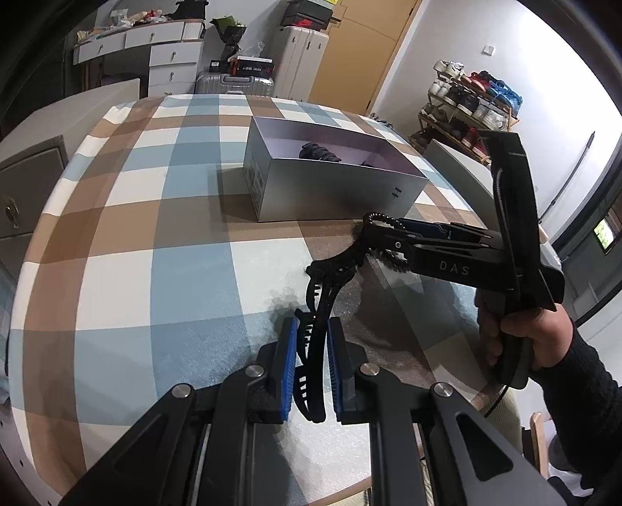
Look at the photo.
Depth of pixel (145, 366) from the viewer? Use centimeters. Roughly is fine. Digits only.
11

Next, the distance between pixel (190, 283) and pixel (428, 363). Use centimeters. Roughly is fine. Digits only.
19

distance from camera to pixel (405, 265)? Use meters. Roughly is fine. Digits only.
0.22

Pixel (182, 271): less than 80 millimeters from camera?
No.

